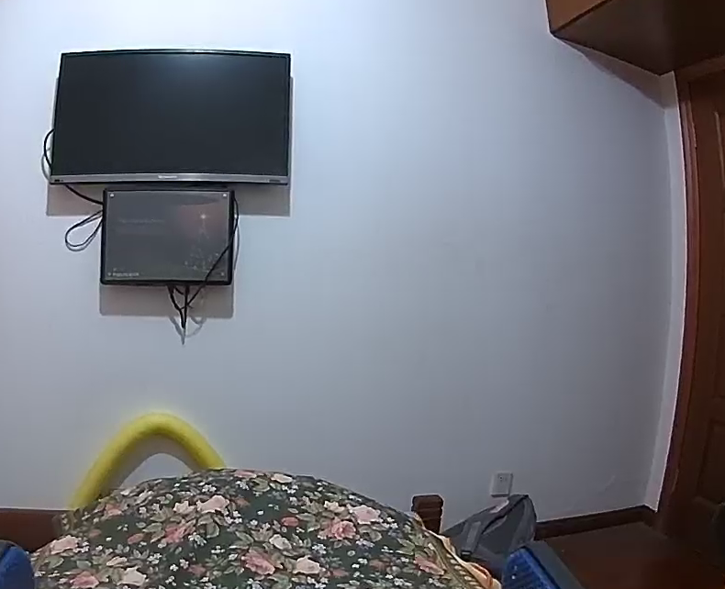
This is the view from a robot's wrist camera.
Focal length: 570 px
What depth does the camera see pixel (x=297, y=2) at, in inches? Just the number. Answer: 70.1
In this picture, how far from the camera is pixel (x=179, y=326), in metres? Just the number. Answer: 1.682
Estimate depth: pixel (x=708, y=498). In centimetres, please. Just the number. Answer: 195.5
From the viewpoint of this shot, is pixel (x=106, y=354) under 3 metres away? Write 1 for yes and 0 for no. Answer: 1
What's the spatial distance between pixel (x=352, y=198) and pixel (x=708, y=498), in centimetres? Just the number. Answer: 188.4
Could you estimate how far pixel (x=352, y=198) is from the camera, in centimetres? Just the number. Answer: 184.2
